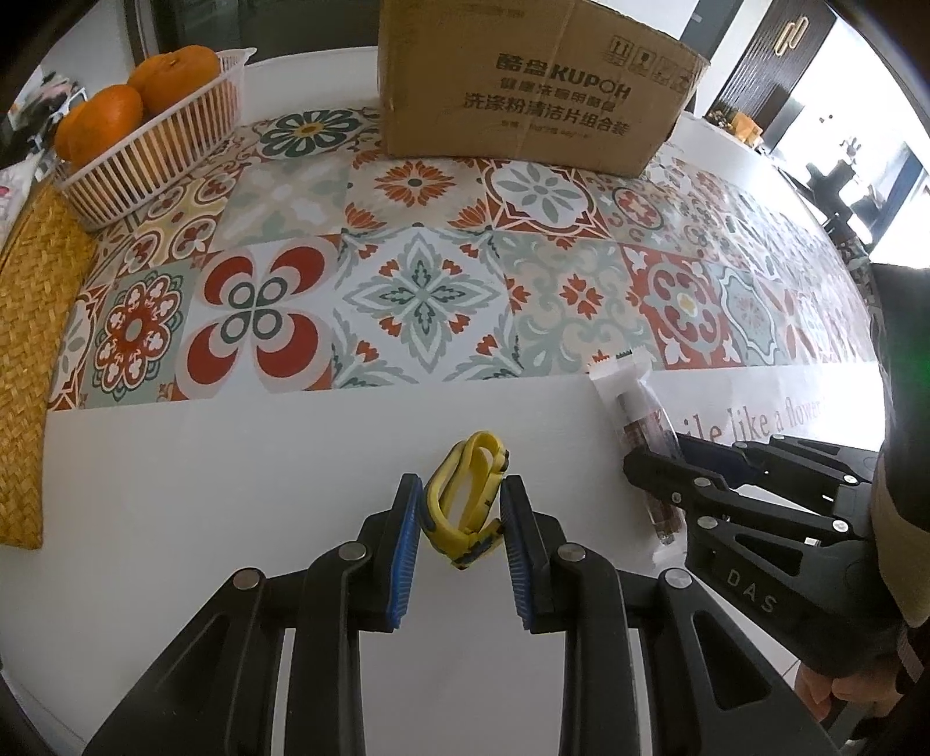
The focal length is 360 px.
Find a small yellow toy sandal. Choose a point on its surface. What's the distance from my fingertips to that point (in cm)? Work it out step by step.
Where the fingertips would meet: pixel (460, 488), depth ≈ 13.1 cm
Small yellow toy sandal: pixel (482, 457), depth ≈ 12.6 cm
Forward = object depth − fingertip depth = 12.6 − 13.1 = -0.5 cm
Right of the fingertips ≈ 0.8 cm
Down from the fingertips ≈ -1.3 cm
Distance = √(forward² + right² + down²) = √((-0.5)² + 0.8² + (-1.3)²) = 1.6 cm
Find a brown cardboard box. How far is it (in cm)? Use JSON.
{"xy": [547, 93], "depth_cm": 17.5}
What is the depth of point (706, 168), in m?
0.333
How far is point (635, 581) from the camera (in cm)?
6.9
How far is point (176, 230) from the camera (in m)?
0.176
